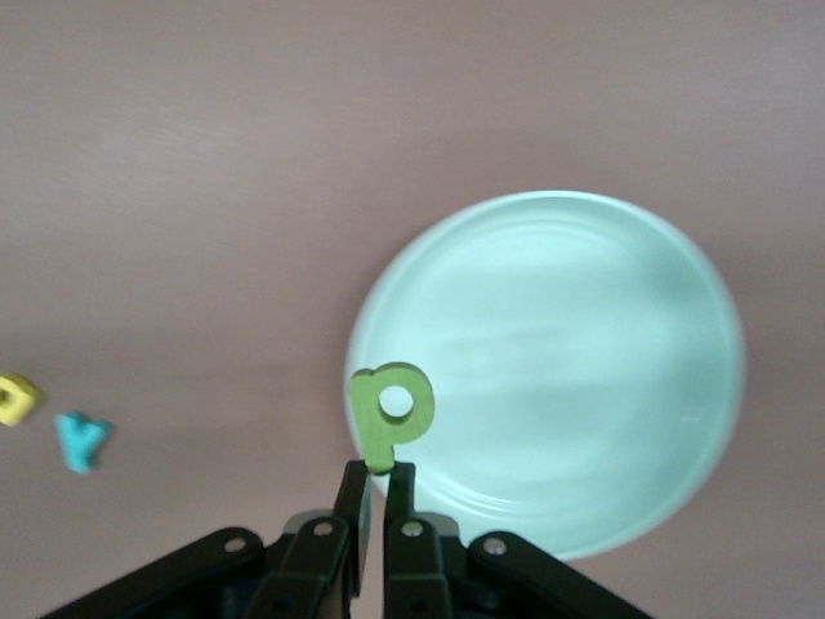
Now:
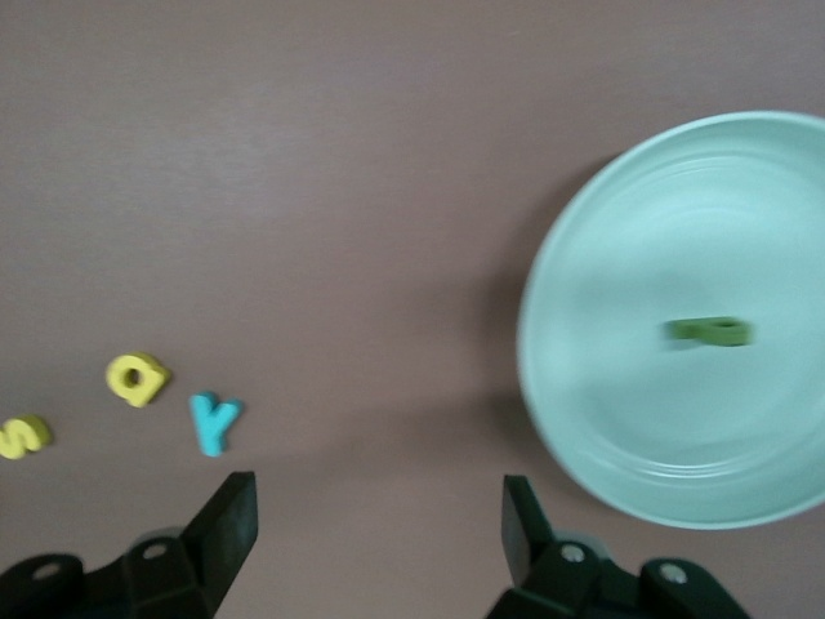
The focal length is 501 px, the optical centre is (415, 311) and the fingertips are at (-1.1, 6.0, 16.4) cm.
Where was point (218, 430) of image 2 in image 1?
[84, 448]
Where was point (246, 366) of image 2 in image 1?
[113, 391]
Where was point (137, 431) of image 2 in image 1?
[5, 447]
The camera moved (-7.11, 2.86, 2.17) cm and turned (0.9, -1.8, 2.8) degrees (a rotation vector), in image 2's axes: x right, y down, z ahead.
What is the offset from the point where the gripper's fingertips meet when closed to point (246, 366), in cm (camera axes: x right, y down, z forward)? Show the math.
Match in image 1: (113, 391)
Lens distortion: small
With the camera's turn undone = (113, 391) rotated by (-0.9, 1.8, -2.8) degrees = (138, 412)
Disparity in x = 138 - 246 = -108 px
Pixels from centre = 138 - 415 = -277 px
Depth = (focal length * move right - pixels from centre * move ahead) / disparity = (501 * (-7.11) - (-277) * 2.17) / (-108) = (-3562.11 - (-601.09)) / (-108) = -2961.02 / (-108) = 27.4 cm
Right of the camera = (x - centre x) * depth / focal length = (246 - 415) * 27.4 / 501 = -9.2 cm
Down from the camera = (y - centre y) * depth / focal length = (366 - 311) * 27.4 / 501 = 3.0 cm
From the fingertips = (right, down, depth) - fingertips = (-9.2, 3.0, 27.4) - (-1.1, 6.0, 16.4) = (-8.1, -3.0, 11.0) cm
Between the fingers? no
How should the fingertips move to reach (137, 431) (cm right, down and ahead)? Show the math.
Match in image 1: (5, 447)
Lens distortion: small
With the camera's turn undone = (5, 447) rotated by (-0.9, 1.8, -2.8) degrees = (36, 471)
Disparity in x = 36 - 137 = -101 px
Pixels from centre = 36 - 415 = -379 px
Depth = (focal length * move right - pixels from centre * move ahead) / disparity = (501 * (-7.11) - (-379) * 2.17) / (-101) = (-3562.11 - (-822.43)) / (-101) = -2739.68 / (-101) = 27.1 cm
Right of the camera ~ -15.2 cm
Down from the camera ~ 6.6 cm
From the fingertips = (right, down, depth) - fingertips = (-15.2, 6.6, 27.1) - (-1.1, 6.0, 16.4) = (-14.1, 0.6, 10.7) cm
Between the fingers? no
